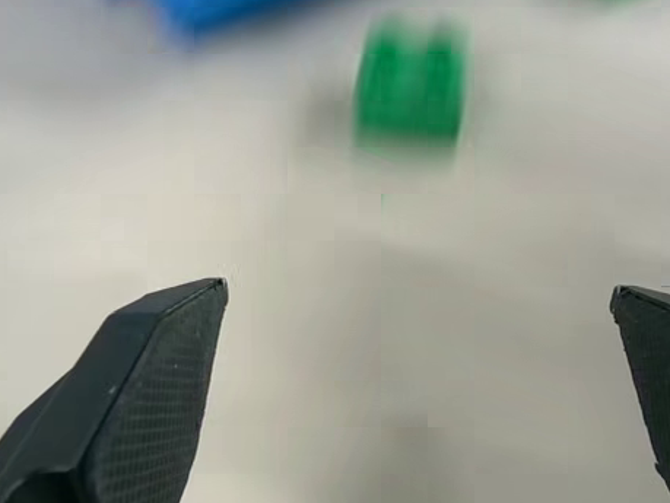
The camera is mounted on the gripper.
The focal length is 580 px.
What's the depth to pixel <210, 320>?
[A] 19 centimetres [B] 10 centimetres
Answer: [B]
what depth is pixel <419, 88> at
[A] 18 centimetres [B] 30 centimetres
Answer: [A]
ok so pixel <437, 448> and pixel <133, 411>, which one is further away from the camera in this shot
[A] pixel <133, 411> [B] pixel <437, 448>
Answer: [B]
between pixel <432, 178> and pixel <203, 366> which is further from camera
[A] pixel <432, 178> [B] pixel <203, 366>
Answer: [A]
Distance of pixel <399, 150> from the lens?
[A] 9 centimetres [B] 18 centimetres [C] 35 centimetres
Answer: [B]
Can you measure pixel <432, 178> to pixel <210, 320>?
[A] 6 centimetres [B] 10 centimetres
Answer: [B]
